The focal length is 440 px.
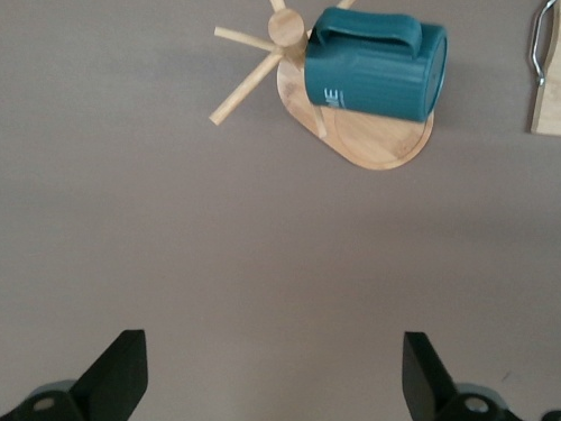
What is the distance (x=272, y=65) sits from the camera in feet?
1.114

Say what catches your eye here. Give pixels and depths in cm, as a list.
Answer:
- cup (383, 64): 31.2 cm

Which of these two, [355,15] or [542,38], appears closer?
[355,15]

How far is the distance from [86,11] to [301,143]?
336 mm

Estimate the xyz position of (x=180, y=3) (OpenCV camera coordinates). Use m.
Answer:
(-0.132, -0.272, 0.567)

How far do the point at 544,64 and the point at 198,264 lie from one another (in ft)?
1.778

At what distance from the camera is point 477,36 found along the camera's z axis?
0.536 m

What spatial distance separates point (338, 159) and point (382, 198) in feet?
0.265

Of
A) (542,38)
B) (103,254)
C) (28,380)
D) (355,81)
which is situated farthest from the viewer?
(28,380)

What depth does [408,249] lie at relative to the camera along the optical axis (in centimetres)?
61.0

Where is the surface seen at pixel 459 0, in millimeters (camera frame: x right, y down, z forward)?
(227, -267, 528)

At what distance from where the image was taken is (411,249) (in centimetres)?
60.9

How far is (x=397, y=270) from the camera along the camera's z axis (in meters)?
0.618

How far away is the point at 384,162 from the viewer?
1.888 ft

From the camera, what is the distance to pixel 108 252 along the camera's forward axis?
2.157 ft

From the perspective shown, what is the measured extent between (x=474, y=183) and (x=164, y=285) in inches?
18.42

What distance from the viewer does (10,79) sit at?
612 millimetres

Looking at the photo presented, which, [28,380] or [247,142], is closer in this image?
[247,142]
